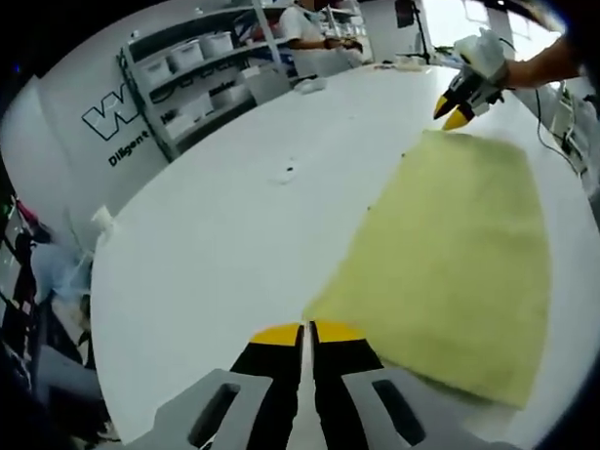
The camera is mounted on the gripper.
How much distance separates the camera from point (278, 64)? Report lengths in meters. 1.824 meters
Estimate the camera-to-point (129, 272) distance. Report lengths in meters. 0.270 meters
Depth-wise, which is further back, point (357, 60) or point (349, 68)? point (357, 60)
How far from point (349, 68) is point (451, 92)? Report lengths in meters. 1.444 meters
